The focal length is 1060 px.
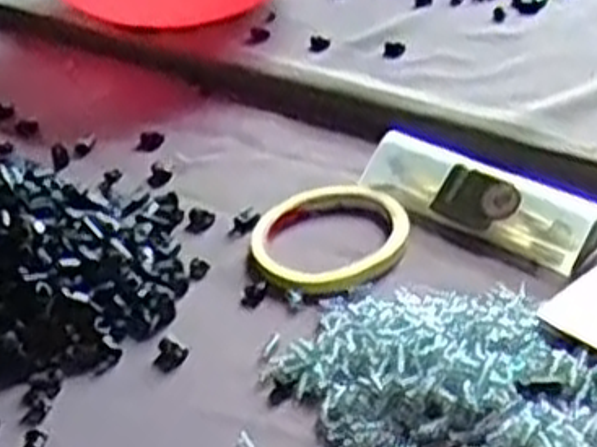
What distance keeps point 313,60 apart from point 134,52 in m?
0.160

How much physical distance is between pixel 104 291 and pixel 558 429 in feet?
0.825

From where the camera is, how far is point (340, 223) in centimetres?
65.5

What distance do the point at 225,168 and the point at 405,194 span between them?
0.138m

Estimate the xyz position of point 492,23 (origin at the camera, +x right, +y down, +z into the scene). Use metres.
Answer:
(0.154, -0.160, 0.835)

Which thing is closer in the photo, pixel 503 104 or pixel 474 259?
pixel 474 259

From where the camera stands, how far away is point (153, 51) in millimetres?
858

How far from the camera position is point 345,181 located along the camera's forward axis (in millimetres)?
693

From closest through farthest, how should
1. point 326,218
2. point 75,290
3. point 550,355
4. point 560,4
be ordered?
point 550,355 < point 75,290 < point 326,218 < point 560,4

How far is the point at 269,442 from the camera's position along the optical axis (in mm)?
495

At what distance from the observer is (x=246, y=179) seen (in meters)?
0.713

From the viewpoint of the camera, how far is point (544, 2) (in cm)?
87.2

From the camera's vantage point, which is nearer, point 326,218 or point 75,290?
point 75,290

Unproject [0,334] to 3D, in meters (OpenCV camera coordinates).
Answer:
(-0.151, 0.056, 0.555)

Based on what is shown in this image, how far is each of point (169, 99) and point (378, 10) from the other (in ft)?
0.624

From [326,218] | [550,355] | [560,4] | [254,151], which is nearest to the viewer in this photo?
[550,355]

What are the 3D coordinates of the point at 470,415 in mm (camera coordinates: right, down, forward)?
(79, 87, 483)

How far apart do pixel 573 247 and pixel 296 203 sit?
0.171 meters

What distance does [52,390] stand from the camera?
53.8cm

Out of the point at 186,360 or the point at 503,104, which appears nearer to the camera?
the point at 186,360

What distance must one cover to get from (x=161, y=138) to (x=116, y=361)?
0.239 metres

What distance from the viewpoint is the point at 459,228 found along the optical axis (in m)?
0.620

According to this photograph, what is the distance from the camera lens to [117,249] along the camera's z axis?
0.603 meters
